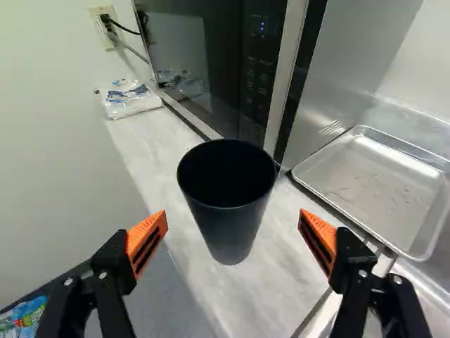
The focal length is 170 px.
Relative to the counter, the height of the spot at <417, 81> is 5 inches.
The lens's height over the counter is 11 inches.
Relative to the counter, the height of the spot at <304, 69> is 8 inches.
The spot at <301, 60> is 9 inches above the counter.
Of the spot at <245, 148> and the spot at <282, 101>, the spot at <245, 148> is lower.
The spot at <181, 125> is 0 inches above the counter.
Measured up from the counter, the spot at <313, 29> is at 10 inches.
